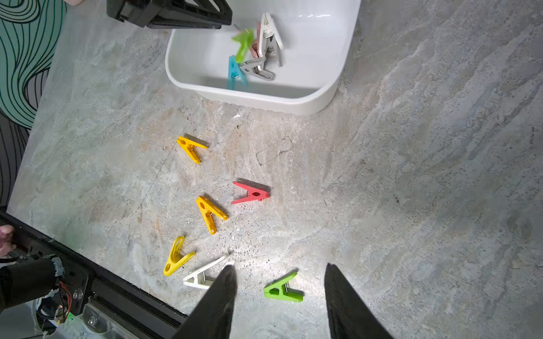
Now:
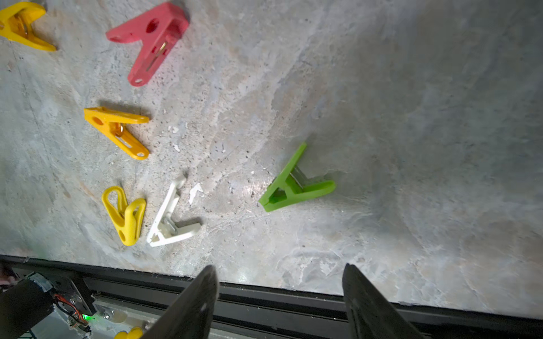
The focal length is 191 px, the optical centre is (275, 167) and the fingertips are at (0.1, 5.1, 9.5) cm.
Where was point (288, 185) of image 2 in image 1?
[282, 288]
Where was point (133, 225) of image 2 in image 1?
[179, 265]
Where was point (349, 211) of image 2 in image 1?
[304, 316]
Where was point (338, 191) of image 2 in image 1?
[303, 303]
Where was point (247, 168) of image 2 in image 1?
[264, 268]
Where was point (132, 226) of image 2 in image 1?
[178, 265]
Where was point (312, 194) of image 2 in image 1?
[291, 298]
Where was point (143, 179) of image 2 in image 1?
[201, 241]
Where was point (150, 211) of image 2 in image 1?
[193, 260]
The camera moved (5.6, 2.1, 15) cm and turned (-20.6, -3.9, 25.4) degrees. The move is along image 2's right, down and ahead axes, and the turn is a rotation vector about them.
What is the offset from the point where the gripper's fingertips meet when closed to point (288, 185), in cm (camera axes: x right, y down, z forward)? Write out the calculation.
In image 1: (282, 288)
Lens distortion: small, but non-square pixels can throw off triangulation
Depth ≈ 11.4 cm
Right of the camera = (x − centre x) × depth ÷ focal length = (288 − 275) × 11.4 ÷ 191 = 0.8 cm
Down from the camera = (y − centre y) × depth ÷ focal length = (185 − 167) × 11.4 ÷ 191 = 1.1 cm
From the fingertips = (right, down, depth) − fingertips = (0.8, 1.1, 11.4) − (0.1, 5.1, 9.5) = (0.7, -4.0, 1.9) cm
Between the fingers? no
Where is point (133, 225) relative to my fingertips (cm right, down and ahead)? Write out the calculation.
In image 1: (179, 265)
Lens distortion: small
Without the rotation = (179, 265) rotated by (20.6, 3.9, -25.4) degrees = (235, 213)
Disparity in x = 235 − 133 = 102 px
Pixels from centre = 235 − 275 = -40 px
Depth = (focal length × move right − pixels from centre × move ahead) ÷ disparity = (191 × 5.6 − (-40) × 15) ÷ 102 = (1069.6 − (-600)) ÷ 102 = 1669.6 ÷ 102 = 16.4 cm
Right of the camera ≈ -12.3 cm
Down from the camera ≈ 4.7 cm
From the fingertips = (right, down, depth) − fingertips = (-12.3, 4.7, 16.4) − (0.1, 5.1, 9.5) = (-12.4, -0.4, 6.9) cm
Between the fingers? no
